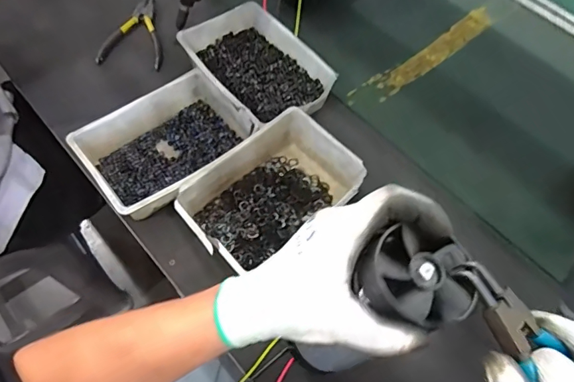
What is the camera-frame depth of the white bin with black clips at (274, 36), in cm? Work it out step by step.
Edges: (214, 17), (312, 114)
Physical span across the line of sight ≈ 19.7 cm
Span in the image = √((312 - 214)² + (114 - 17)²) = 138 px
Focal length ≈ 440 px
Distance = focal length × physical span / span in the image = 440 × 19.7 / 138 = 62.8 cm
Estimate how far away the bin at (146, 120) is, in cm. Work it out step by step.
Edges: (97, 186), (224, 96)
Physical span across the line of sight ≈ 20.1 cm
Span in the image = √((224 - 97)² + (186 - 96)²) = 156 px
Distance = focal length × physical span / span in the image = 440 × 20.1 / 156 = 56.7 cm
